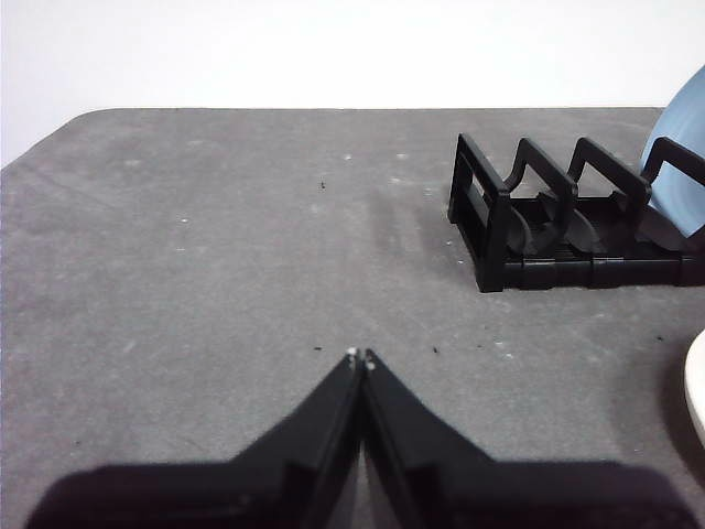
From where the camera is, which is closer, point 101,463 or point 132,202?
point 101,463

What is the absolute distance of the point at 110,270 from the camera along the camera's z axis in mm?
377

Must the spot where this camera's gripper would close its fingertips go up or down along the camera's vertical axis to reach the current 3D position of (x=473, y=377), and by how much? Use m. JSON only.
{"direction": "down", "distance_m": 0.039}

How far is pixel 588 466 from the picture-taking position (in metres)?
0.057

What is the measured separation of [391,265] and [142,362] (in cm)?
18.9

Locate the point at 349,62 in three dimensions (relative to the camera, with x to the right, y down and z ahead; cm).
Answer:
(-1.6, -29.2, 72.0)

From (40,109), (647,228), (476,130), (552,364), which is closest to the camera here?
(552,364)

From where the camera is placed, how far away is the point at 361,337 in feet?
1.048

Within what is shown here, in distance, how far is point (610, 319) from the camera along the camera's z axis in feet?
1.118

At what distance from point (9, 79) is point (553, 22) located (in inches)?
30.02

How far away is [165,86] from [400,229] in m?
0.476

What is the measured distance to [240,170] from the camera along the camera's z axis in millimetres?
543

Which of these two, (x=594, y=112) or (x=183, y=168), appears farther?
(x=594, y=112)

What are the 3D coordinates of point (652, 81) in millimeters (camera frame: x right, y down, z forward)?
(441, -279, 759)

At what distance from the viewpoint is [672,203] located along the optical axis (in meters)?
0.439

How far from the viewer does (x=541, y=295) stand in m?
0.362

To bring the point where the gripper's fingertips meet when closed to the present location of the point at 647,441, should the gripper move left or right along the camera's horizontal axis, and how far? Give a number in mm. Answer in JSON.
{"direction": "right", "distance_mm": 147}

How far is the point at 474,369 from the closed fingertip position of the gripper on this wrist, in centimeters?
18.2

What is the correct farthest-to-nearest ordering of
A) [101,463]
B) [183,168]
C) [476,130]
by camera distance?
1. [476,130]
2. [183,168]
3. [101,463]

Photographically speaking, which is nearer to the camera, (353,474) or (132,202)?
(353,474)

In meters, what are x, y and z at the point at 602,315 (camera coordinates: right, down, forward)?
(0.165, 0.034, 0.344)

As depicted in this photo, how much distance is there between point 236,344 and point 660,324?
11.00 inches

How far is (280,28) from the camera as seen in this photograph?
690 millimetres

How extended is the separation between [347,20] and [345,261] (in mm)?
447

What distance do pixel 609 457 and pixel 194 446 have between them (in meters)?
0.206

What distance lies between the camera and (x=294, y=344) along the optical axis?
0.313 meters

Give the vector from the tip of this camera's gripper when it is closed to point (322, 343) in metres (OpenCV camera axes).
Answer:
(-0.024, 0.022, 0.182)
